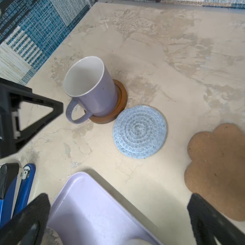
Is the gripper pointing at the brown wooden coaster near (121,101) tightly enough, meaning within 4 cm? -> Yes
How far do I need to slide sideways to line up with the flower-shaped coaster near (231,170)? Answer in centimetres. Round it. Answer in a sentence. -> For the fingers to line up with the flower-shaped coaster near (231,170), the hand should shift 16 cm to the right.
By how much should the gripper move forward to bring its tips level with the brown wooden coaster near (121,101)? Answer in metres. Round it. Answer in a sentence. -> Depth-wise, along the approach, the brown wooden coaster near (121,101) lies in front of the fingers by 0.24 m.
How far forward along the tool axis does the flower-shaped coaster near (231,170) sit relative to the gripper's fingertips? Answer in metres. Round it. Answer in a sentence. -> Measured along the approach axis, the fingertips are short of the flower-shaped coaster near (231,170) by 0.09 m.
